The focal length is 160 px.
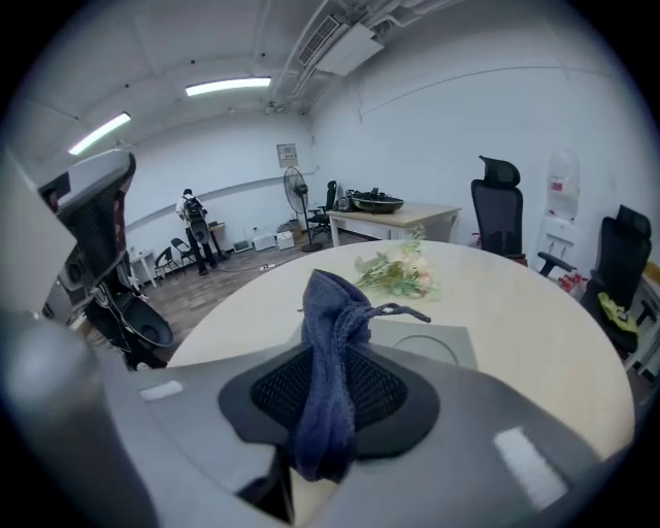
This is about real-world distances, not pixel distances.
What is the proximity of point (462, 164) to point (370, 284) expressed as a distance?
1.86 meters

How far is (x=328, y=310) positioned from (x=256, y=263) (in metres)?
2.89

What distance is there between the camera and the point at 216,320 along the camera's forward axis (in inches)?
12.71

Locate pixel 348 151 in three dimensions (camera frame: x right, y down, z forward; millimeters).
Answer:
(324, -2108, 2530)

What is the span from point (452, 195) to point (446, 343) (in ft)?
6.39

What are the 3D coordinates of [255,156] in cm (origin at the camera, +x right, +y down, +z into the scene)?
(-170.5, -242.5, 289.6)

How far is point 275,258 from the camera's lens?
277.0cm

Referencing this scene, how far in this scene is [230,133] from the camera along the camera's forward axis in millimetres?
2409

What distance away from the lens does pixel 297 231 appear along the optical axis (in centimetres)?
385.3

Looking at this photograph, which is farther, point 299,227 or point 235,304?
point 299,227

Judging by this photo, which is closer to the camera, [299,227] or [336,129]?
[336,129]

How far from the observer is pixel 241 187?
304.7 cm

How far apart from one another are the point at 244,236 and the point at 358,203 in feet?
10.60

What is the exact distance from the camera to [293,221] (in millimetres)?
3868

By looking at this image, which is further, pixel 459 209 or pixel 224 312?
pixel 459 209

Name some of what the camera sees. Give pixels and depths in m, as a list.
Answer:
- flowers (397,270): 0.312 m
- box (438,345): 0.156 m
- cloth (332,350): 0.089 m

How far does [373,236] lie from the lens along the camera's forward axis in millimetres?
2948

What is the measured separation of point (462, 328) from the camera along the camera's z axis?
165mm
